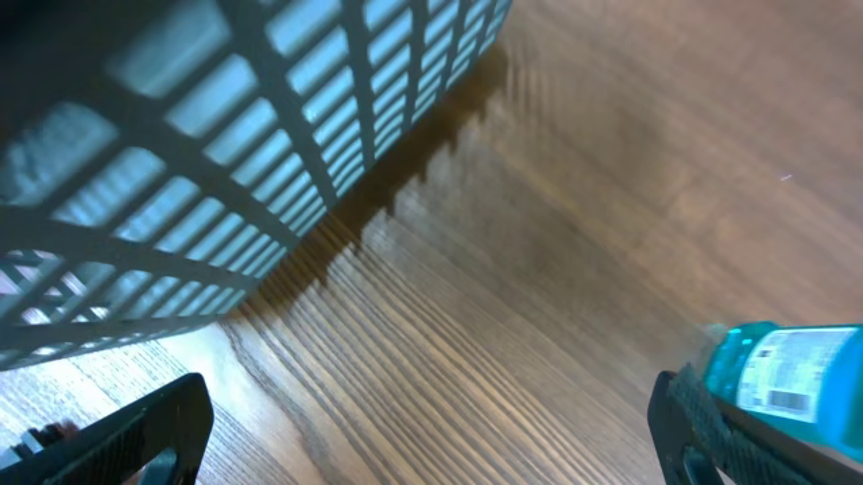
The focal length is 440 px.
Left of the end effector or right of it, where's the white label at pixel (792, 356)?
Confirmed: right.

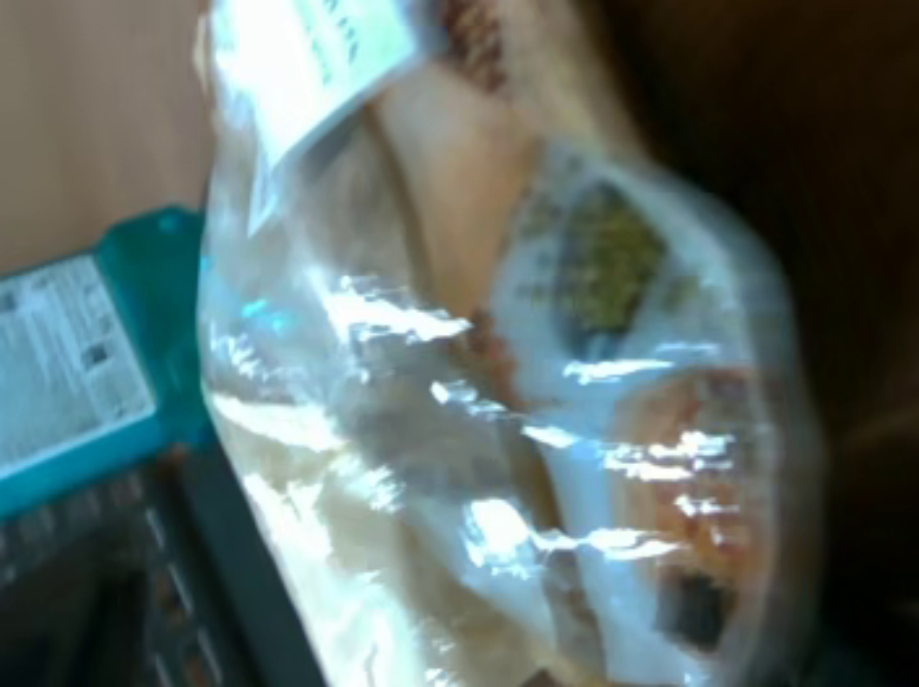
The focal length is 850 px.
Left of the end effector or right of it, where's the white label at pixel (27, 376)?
Confirmed: left.

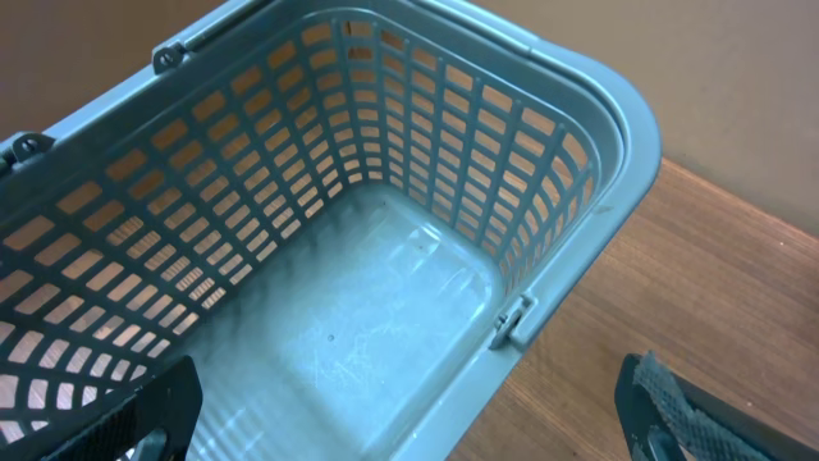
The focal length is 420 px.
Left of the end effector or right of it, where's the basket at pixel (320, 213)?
Confirmed: left.

